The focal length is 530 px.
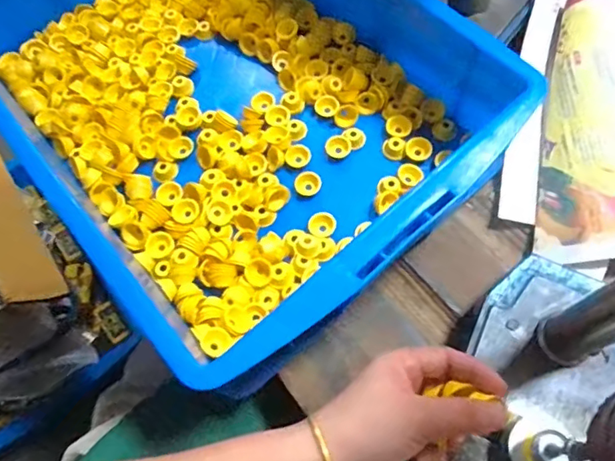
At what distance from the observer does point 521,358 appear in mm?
404

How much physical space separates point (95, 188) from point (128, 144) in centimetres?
5.2

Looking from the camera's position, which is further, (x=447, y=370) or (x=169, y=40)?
(x=169, y=40)

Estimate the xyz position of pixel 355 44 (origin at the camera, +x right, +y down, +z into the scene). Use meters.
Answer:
(0.051, -0.199, 0.547)

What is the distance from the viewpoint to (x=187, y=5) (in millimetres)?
590

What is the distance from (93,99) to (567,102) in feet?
1.554

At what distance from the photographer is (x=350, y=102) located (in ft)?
1.733

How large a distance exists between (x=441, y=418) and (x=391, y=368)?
42mm

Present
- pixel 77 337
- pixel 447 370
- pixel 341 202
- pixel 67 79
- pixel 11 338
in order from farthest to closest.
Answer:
1. pixel 77 337
2. pixel 11 338
3. pixel 67 79
4. pixel 341 202
5. pixel 447 370

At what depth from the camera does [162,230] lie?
1.597 ft

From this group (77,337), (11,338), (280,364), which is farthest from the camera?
(77,337)

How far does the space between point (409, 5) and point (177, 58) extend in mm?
253

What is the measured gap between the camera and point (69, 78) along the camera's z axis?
0.559 metres

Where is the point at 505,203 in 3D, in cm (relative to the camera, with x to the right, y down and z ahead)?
(18.3, -2.6, 48.7)

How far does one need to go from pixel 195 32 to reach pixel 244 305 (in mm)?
324

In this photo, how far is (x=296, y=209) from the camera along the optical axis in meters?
0.502

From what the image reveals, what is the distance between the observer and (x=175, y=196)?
0.503 metres

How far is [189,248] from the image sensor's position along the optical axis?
47.4cm

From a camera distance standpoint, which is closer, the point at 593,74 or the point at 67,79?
the point at 593,74

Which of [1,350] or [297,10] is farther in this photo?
[1,350]

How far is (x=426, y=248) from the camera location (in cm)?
48.8

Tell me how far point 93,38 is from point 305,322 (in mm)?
428

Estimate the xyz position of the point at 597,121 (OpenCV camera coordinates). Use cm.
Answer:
(26.5, -10.1, 47.5)
